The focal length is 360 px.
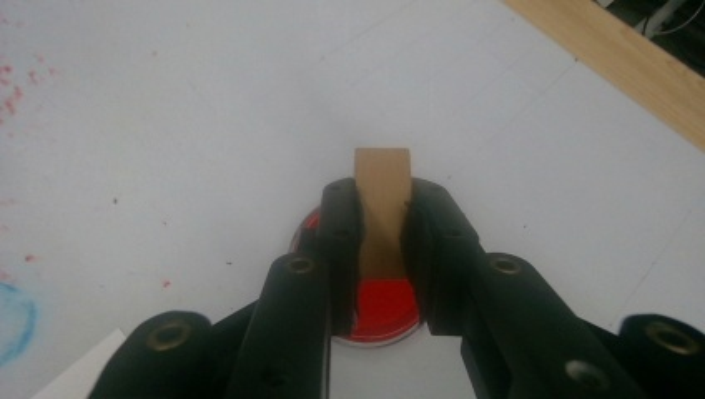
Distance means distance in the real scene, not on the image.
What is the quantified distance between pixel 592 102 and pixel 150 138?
11.75 inches

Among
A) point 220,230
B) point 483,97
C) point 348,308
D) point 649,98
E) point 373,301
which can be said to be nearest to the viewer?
point 348,308

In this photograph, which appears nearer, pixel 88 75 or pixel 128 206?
pixel 128 206

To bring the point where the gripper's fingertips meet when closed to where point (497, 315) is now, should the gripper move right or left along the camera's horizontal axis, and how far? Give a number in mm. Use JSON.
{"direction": "right", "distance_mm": 17}

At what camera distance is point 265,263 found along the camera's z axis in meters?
0.194

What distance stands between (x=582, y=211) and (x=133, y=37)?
1.032ft

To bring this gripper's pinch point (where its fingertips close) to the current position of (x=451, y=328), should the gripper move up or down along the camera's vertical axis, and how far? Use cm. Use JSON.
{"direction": "down", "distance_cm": 2.1}

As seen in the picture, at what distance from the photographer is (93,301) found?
180 millimetres

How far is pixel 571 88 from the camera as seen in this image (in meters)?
0.259

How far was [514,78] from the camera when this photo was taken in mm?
258

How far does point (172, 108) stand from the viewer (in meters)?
0.225

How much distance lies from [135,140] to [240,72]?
0.257 ft

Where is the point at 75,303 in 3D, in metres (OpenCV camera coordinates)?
(-0.138, 0.051, 0.179)

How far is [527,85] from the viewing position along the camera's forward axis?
257 millimetres

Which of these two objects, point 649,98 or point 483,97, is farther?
point 649,98

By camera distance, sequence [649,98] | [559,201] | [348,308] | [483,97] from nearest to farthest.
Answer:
[348,308] < [559,201] < [483,97] < [649,98]

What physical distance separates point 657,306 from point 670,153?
0.364ft

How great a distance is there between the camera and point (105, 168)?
0.678 feet

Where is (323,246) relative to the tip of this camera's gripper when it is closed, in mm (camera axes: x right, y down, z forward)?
(-15, 2, -31)

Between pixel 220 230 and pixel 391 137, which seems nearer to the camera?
pixel 220 230

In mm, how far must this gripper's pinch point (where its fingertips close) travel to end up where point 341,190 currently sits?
17

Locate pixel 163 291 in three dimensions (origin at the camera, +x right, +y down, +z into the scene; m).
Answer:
(-0.096, 0.047, 0.184)

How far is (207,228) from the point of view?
198 millimetres

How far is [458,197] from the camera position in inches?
8.60

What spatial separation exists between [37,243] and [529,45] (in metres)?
0.342

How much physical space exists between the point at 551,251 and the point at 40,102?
1.051ft

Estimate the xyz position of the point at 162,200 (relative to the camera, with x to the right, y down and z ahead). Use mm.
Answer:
(-106, 0, 202)
